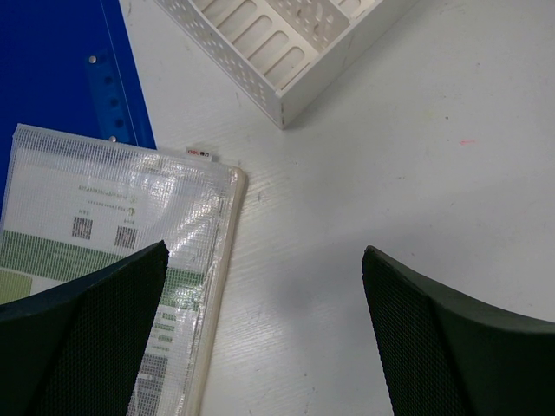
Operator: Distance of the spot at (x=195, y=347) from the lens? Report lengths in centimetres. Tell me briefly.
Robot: From where the picture was taken, the spot at (x=195, y=347) is about 33.0 cm away.
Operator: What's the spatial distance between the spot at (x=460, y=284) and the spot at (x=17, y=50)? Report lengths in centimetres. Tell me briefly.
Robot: A string stretched from the spot at (x=460, y=284) to the spot at (x=17, y=50) would measure 50.9 cm.
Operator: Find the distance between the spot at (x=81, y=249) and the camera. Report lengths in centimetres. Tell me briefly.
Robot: The spot at (x=81, y=249) sits 33.3 cm from the camera.
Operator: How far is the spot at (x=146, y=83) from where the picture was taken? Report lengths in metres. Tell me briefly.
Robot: The camera sees the spot at (x=146, y=83) at a depth of 0.350 m.
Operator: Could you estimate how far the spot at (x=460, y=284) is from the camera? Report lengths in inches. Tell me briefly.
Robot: The spot at (x=460, y=284) is at a depth of 13.1 in.
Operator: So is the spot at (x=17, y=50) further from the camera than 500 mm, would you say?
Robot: no
